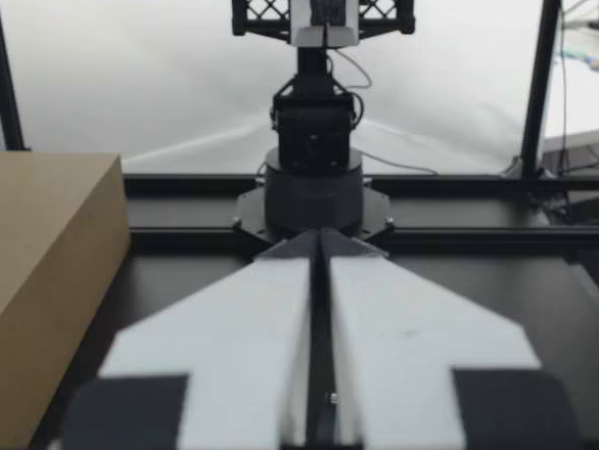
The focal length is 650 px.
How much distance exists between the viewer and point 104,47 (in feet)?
3.135

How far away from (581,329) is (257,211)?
39.4 cm

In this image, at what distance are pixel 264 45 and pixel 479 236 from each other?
483 millimetres

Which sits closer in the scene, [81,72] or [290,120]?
[290,120]

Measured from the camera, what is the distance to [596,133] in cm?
111.3

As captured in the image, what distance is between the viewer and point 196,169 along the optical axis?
1.015 metres

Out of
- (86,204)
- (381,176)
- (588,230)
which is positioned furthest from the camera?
(381,176)

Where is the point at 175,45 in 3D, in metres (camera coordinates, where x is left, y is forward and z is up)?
(0.188, 0.993, 0.272)

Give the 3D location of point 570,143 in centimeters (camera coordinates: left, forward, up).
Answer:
(-46.7, 110.2, 14.0)

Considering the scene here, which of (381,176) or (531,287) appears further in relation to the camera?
(381,176)

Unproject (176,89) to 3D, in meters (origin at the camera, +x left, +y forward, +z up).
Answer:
(0.192, 1.027, 0.212)

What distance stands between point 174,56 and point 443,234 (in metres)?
0.500

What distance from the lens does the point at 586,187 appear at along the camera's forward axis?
2.989 feet

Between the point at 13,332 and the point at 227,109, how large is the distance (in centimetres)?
64.6

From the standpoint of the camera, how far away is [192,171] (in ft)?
3.313

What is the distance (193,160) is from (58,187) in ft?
1.263

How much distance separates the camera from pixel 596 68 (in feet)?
4.671

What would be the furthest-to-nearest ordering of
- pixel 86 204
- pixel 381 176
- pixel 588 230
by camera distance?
pixel 381 176 → pixel 588 230 → pixel 86 204

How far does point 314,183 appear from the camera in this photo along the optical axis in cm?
74.1

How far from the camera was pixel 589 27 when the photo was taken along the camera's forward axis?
5.731 ft

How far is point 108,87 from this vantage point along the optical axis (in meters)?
0.985

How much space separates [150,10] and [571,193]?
665mm
